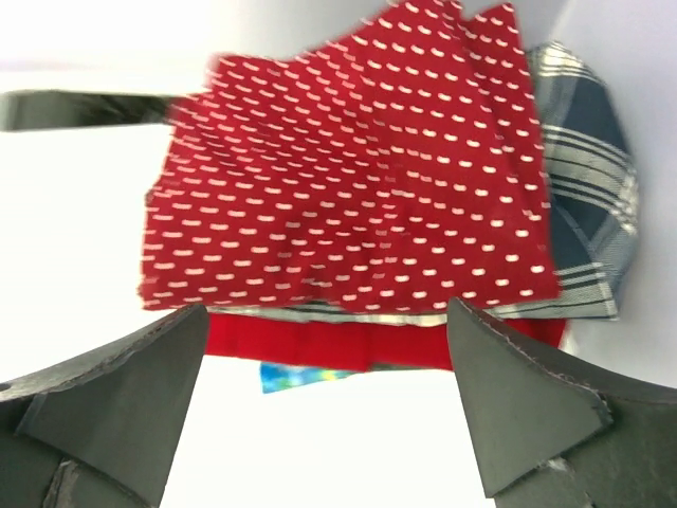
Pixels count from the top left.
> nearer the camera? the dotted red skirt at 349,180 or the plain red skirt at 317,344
The dotted red skirt is closest.
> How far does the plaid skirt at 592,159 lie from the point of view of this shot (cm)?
I'd say 23.3 cm.
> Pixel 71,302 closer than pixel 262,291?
no
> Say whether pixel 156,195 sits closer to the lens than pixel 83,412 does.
no
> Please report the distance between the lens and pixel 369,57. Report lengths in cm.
Its depth is about 25.5 cm.
